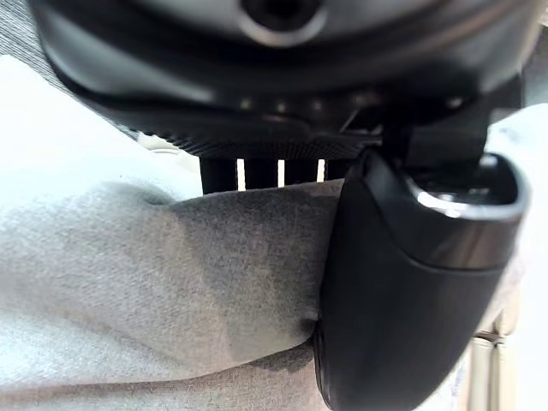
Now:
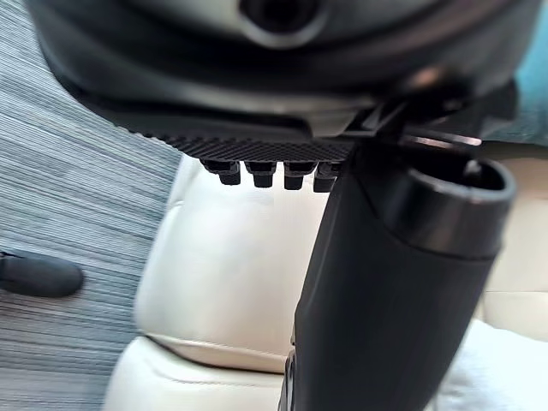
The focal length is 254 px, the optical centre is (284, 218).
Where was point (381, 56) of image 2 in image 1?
on the gripper
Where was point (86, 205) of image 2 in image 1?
hidden
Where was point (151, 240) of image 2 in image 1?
hidden
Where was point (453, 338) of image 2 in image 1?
on the gripper
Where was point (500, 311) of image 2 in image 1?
hidden
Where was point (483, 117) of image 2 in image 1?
on the gripper
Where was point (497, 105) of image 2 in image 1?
on the gripper
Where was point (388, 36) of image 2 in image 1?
on the gripper
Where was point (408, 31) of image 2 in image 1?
on the gripper
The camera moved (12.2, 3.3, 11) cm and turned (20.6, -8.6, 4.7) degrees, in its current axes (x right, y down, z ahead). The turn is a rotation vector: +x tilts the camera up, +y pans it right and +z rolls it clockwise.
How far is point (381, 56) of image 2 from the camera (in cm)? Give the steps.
Match in image 1: it moves with the camera, so can't triangulate
Estimated depth ≈ 3.7 cm
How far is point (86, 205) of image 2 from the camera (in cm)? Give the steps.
Match in image 1: hidden, so can't triangulate
Estimated depth ≈ 52.0 cm
